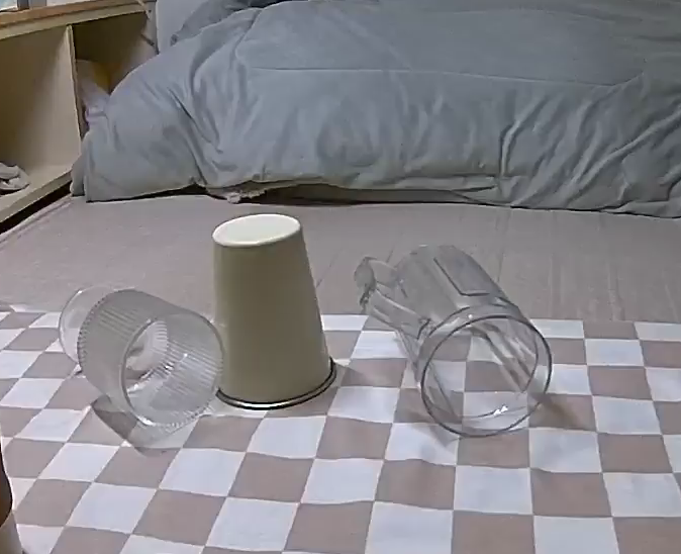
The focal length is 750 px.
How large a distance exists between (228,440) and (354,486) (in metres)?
0.09

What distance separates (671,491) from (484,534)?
0.337ft

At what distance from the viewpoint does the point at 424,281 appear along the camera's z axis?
463 mm

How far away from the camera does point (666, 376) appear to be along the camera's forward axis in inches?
17.55

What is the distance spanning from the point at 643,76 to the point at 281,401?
862 mm

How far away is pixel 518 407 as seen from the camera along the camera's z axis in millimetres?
430

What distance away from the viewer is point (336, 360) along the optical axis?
1.640 feet

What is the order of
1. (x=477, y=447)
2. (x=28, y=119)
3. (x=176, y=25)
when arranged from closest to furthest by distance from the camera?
(x=477, y=447) → (x=28, y=119) → (x=176, y=25)

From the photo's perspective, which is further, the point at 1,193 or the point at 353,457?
the point at 1,193

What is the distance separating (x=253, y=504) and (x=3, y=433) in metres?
0.19

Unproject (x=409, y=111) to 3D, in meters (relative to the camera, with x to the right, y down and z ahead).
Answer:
(0.095, -0.238, 1.061)

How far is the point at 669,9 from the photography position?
115.4 centimetres

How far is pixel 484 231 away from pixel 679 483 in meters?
0.64

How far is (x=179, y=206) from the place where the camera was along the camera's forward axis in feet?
3.62

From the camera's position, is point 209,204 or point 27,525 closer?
point 27,525

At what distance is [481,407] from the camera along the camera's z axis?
434 millimetres

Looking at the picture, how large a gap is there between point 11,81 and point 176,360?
99.8 centimetres

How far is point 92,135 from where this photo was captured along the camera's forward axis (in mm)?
1113

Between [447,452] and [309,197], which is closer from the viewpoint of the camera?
[447,452]

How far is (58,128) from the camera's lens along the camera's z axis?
1.22m

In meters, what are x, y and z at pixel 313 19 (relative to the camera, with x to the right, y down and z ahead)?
(-0.052, -0.425, 1.193)

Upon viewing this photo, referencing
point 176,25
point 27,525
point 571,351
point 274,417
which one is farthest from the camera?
point 176,25

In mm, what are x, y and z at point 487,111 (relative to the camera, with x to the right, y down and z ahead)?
(205, -240, 1048)
